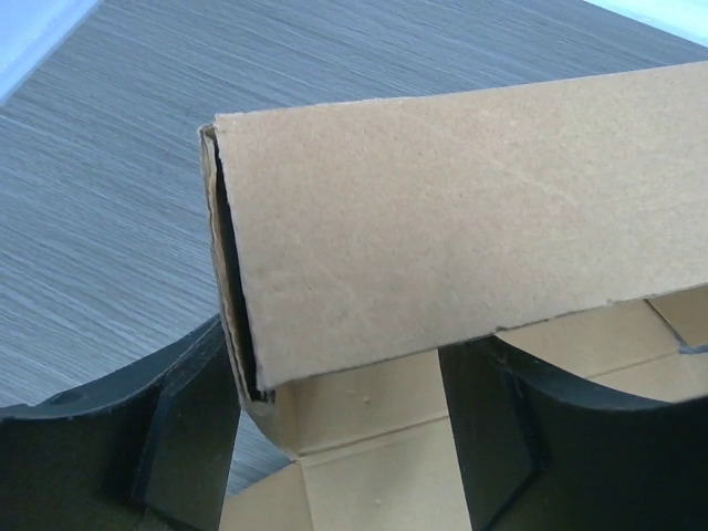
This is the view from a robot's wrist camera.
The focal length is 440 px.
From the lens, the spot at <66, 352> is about 24.1cm away.
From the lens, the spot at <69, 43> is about 32.2cm away.
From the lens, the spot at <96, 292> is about 25.5cm away.
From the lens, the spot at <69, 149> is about 28.9cm away.
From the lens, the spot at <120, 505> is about 6.7cm away.
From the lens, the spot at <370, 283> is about 9.1cm away.
